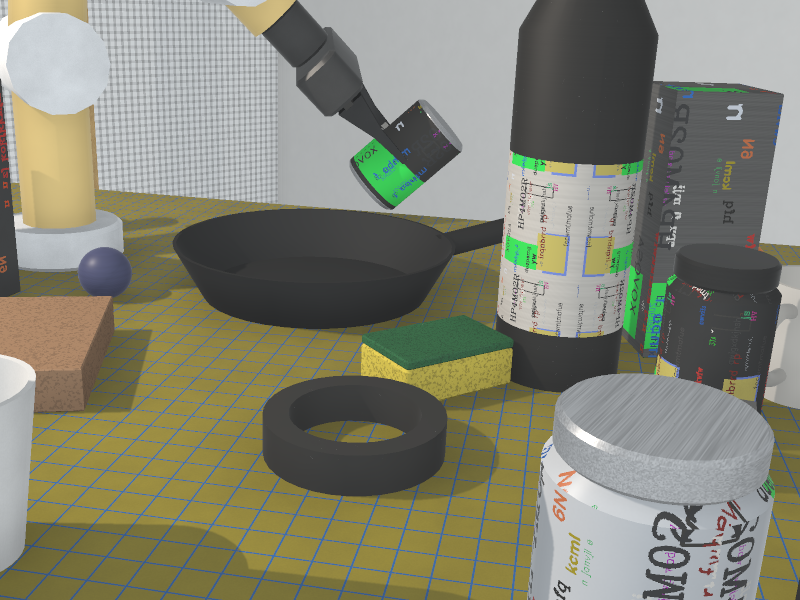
What's the distance to the pan @ column 321, row 259 from the camera position? Roughly is fine. About 35 inches.
Please tell me the depth of the jar @ column 651, row 493 as seen from the camera. Roughly is fine. About 11 inches.
Could you estimate how far the can @ column 419, row 151 is from the camera? Roughly is fine. About 40 inches.
The surface at column 658, row 386 closer than the ball @ column 105, row 272? Answer yes or no. Yes.
Need the farther of the surface at column 753, row 389 and the surface at column 283, row 126 from the camera. The surface at column 283, row 126.
